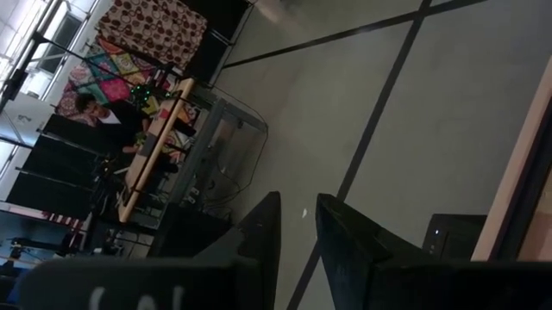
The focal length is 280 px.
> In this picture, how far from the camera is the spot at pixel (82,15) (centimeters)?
377
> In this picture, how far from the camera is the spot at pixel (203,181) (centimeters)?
287
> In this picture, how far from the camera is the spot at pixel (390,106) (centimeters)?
170
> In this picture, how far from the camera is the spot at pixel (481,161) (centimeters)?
118
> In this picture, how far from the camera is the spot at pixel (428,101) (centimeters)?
151
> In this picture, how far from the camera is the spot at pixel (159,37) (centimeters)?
444
